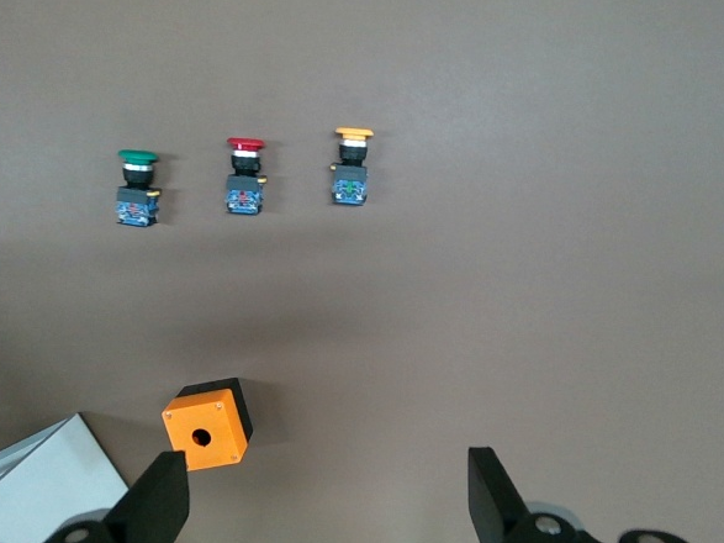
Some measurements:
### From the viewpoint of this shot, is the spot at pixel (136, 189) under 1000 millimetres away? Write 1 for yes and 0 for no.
1

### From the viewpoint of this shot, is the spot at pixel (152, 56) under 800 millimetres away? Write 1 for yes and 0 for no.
1

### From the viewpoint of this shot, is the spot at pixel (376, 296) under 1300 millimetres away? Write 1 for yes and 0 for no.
1

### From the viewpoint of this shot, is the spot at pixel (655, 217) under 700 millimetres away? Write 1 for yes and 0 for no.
1

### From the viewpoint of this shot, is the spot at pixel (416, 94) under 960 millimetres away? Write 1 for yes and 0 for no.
1

